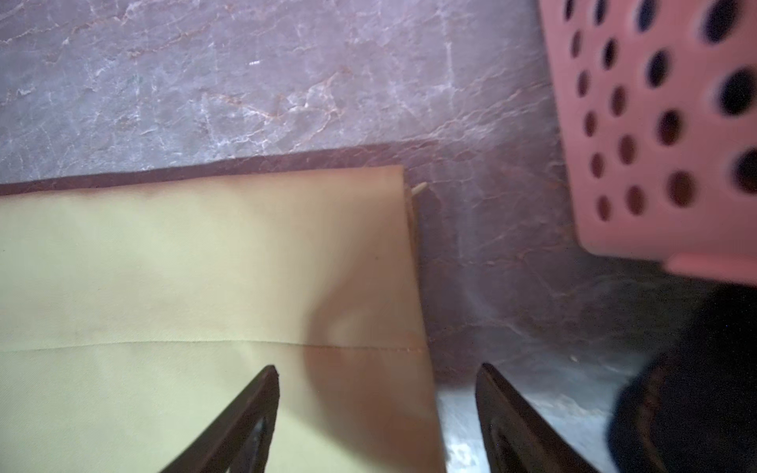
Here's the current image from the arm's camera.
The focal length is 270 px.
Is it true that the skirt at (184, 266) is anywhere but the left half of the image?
No
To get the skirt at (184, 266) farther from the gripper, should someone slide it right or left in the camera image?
Left
